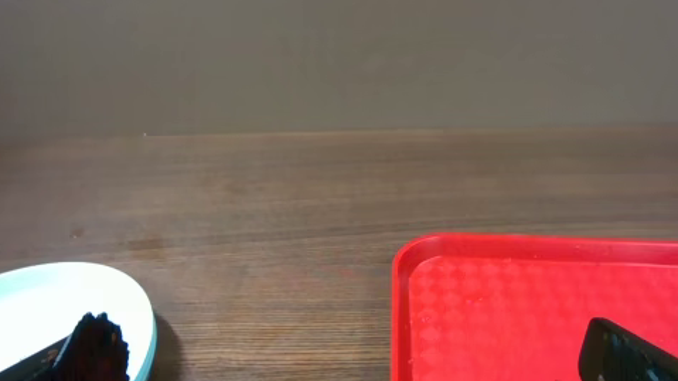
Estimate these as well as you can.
### What's the along-axis gap between the gripper tips and the tray at x=498, y=295?
(A) 19.9 centimeters (B) 40.6 centimeters
A

### The tray at x=498, y=295, relative to the gripper: left side or right side?
(A) left (B) right
B

